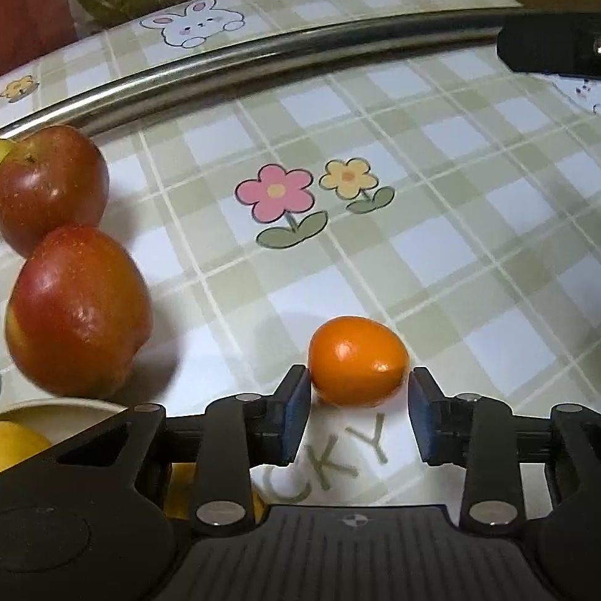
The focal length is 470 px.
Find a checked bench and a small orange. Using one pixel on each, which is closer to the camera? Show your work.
Checked bench: pixel (489, 232), depth ≈ 24.2 cm
Small orange: pixel (358, 361), depth ≈ 15.2 cm
Comparison: 15.2 < 24.2
Closer: small orange
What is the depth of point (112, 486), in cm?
6.0
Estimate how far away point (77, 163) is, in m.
0.18
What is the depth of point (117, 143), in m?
0.25
